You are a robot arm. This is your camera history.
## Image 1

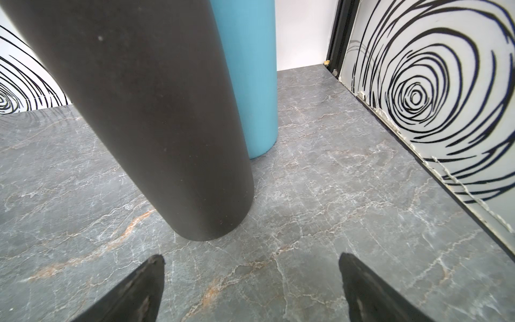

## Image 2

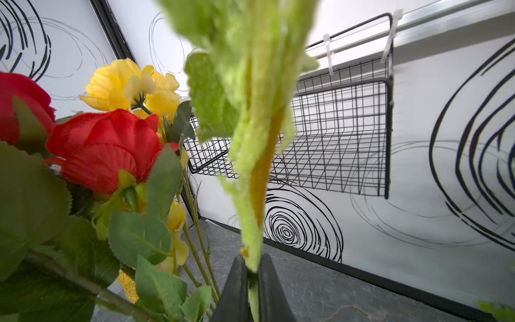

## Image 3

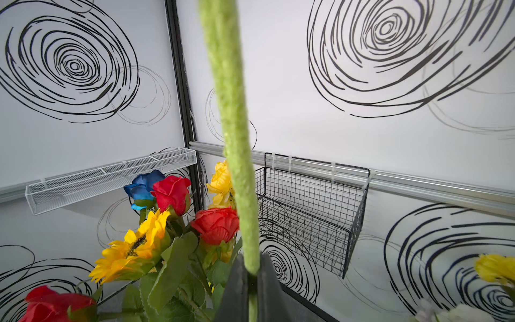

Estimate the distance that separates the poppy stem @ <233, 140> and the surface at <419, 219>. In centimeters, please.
47.4cm.

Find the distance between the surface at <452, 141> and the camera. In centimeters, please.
30.3cm.

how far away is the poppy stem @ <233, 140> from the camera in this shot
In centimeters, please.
5.5cm.

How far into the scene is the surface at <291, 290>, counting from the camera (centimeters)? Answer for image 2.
39.8cm.

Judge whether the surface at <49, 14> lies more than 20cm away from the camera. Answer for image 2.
Yep.

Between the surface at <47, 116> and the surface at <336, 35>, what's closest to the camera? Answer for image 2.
The surface at <47, 116>.

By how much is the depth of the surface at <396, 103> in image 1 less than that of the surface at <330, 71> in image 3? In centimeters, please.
9.1cm.

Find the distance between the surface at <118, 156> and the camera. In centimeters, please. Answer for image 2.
12.2cm.

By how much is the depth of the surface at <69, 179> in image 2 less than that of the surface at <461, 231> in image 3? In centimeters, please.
20.7cm.

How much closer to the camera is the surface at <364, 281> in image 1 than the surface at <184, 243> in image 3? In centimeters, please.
15.6cm.

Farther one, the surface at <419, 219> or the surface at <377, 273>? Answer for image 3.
The surface at <377, 273>.

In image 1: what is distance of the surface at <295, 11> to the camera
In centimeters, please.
36.8cm.

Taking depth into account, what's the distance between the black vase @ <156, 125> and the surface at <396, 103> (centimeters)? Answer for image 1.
37.2cm.

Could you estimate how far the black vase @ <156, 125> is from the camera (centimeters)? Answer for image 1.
9.1cm.

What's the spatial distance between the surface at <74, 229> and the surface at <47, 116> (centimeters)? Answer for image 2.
8.8cm.

